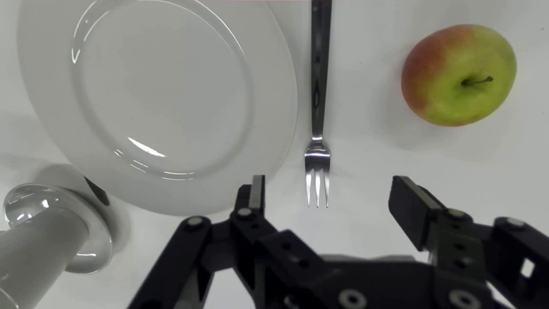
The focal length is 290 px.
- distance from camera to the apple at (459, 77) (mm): 187
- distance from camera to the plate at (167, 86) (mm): 279
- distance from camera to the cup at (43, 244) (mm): 322
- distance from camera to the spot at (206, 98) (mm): 279
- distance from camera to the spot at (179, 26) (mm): 253
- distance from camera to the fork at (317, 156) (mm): 290
